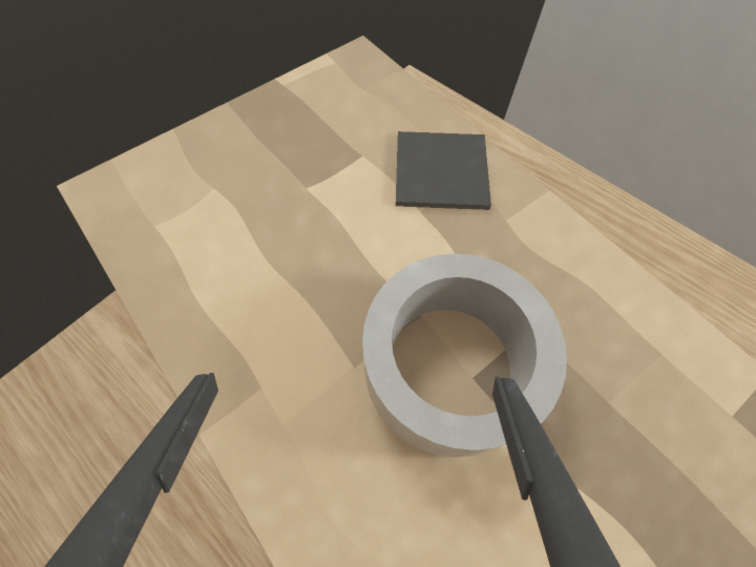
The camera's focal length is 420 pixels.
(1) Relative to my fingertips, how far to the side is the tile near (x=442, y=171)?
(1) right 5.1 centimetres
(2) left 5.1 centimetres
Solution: 1
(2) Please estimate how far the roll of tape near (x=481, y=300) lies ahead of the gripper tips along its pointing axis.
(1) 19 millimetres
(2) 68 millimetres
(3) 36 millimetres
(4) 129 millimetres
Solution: 4
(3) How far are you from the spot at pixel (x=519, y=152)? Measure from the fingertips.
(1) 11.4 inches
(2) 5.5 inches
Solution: 1
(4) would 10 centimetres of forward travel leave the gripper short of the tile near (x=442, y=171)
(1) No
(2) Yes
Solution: 2
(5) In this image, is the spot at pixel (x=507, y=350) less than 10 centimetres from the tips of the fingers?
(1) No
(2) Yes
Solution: 1
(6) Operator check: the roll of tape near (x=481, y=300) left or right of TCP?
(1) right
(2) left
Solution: 1
